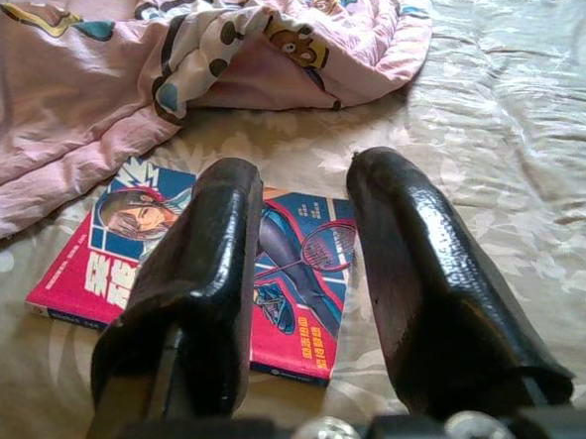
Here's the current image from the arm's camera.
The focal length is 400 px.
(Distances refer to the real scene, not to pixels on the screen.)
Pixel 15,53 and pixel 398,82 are 36 cm apart.
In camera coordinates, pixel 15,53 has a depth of 34 cm.
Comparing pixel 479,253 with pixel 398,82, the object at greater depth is pixel 398,82.
